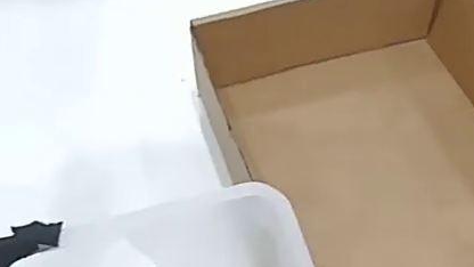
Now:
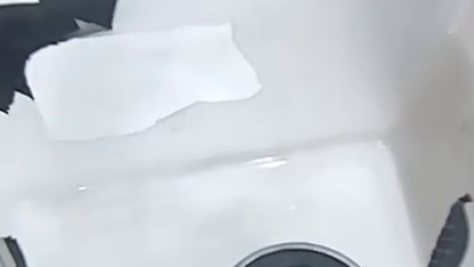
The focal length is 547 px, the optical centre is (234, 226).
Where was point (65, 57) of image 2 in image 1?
[32, 262]
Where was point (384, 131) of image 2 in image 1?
out of view
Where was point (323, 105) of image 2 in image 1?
out of view
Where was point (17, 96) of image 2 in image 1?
out of view
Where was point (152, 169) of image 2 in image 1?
out of view
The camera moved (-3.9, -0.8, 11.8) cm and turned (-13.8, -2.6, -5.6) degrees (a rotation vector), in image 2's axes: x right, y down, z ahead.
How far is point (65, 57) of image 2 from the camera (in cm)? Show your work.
In image 1: (32, 262)
Lens distortion: small
With the camera's turn undone = (32, 262) rotated by (13.8, 2.6, 5.6) degrees = (61, 111)
Disparity in y = 111 − 57 = 54 px
Pixels from centre = 111 − 226 = -115 px
Depth = (focal length × move down − pixels from centre × move ahead) ÷ disparity = (547 × (-0.8) − (-115) × 11.8) ÷ 54 = (-437.6 − (-1357)) ÷ 54 = 919.4 ÷ 54 = 17.0 cm
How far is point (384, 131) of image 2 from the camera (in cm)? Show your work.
In image 1: out of view, so can't triangulate
Estimated depth ≈ 23.6 cm
